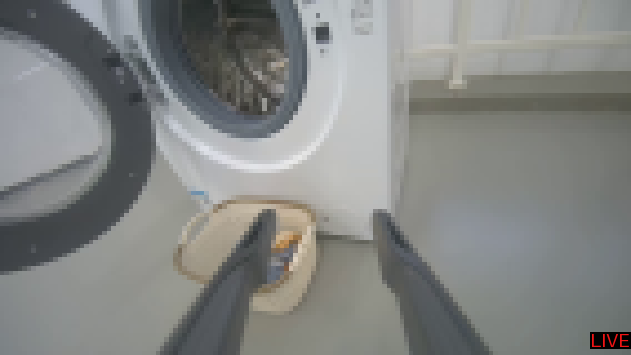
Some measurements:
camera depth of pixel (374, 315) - 0.461 m
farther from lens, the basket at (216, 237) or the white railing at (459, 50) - The white railing
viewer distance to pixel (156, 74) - 0.485 m
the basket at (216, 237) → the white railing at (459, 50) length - 1.095 m
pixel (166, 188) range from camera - 0.990 m
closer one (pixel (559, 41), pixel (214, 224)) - Pixel (214, 224)
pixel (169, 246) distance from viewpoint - 0.714 m
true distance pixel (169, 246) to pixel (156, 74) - 0.485 m
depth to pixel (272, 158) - 0.531 m
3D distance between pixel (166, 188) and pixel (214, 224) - 0.541 m
